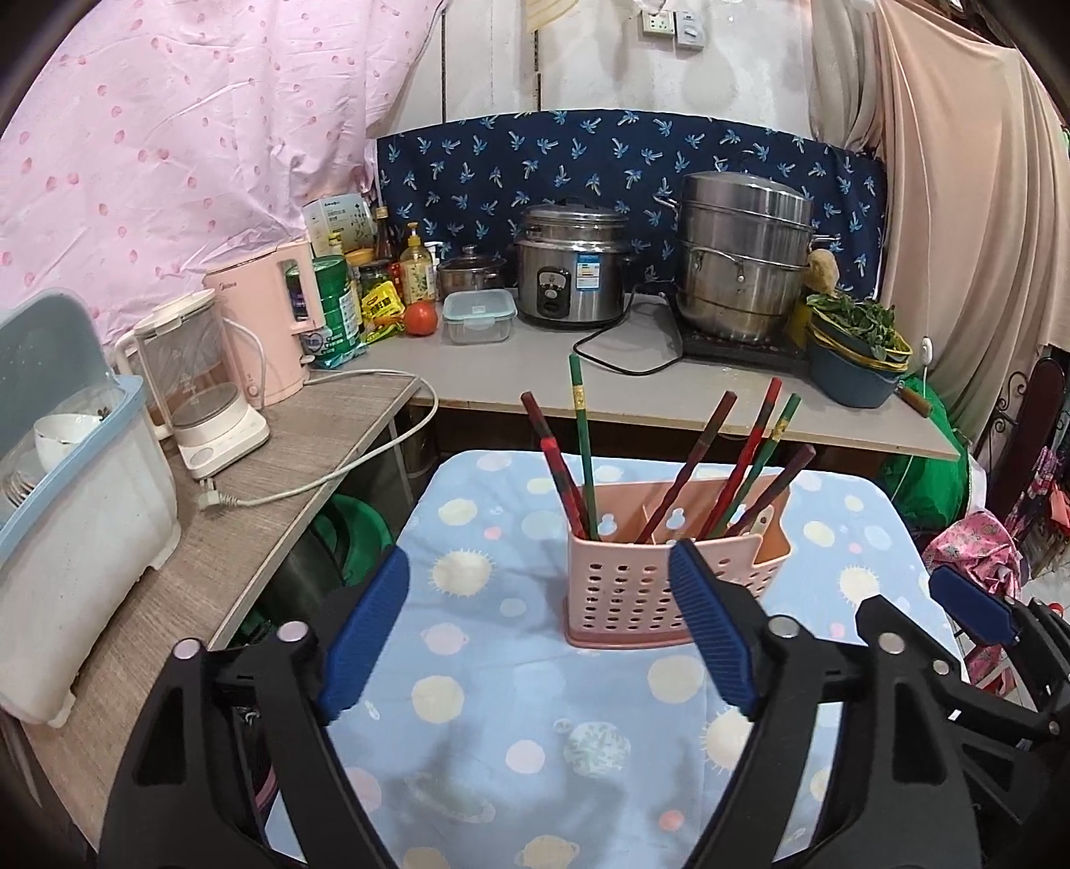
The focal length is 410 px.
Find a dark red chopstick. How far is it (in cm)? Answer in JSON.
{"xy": [559, 472], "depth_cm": 20.5}
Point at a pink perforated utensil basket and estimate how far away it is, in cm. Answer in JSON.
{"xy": [618, 605], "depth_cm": 29.7}
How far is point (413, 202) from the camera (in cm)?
103.1
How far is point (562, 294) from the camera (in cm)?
80.6
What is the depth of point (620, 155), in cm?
85.1
